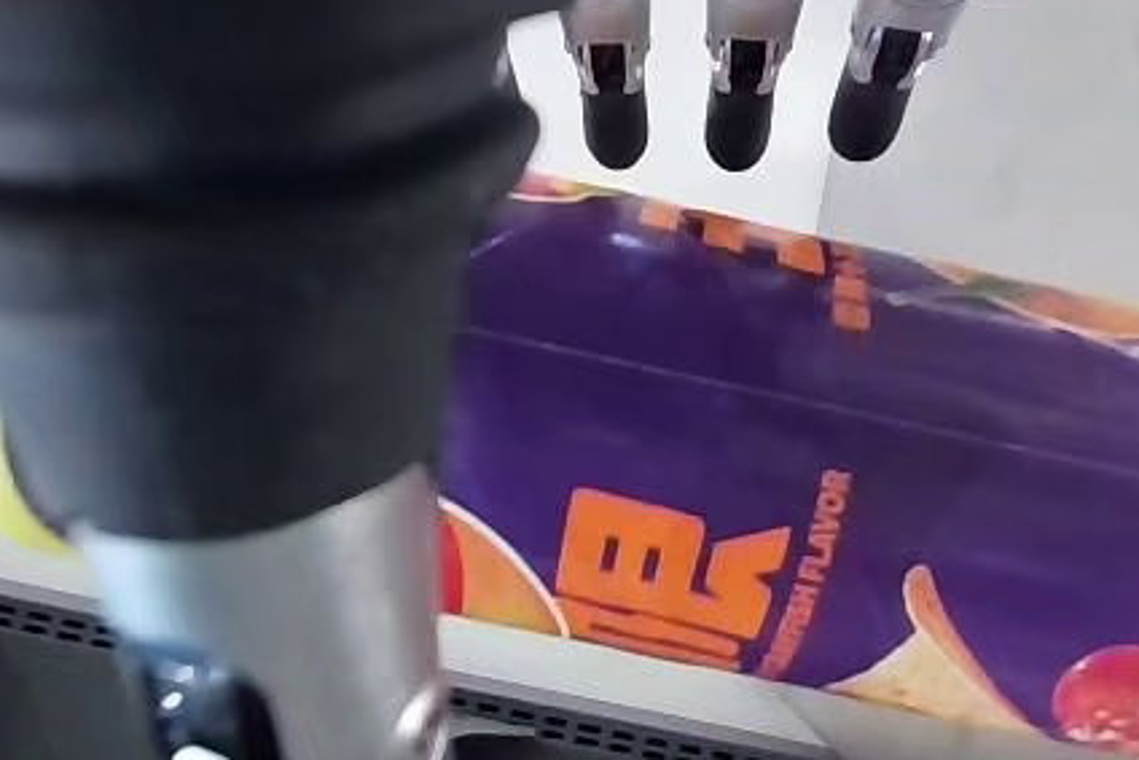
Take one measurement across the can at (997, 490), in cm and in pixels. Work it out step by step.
Actual size ≈ 5.6 cm
Endpoints: (950, 716), (1040, 284)
Size in the image = √((1040 − 950)² + (716 − 284)²) = 441 px
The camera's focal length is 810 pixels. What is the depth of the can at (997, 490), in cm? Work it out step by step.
Distance = focal length × actual size / size in the image = 810 × 5.6 / 441 = 10.3 cm
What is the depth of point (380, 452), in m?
0.062
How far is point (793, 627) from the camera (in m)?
0.103
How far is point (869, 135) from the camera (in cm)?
16.7
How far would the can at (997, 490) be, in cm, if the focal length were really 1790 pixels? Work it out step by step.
Distance = focal length × actual size / size in the image = 1790 × 5.6 / 441 = 22.7 cm
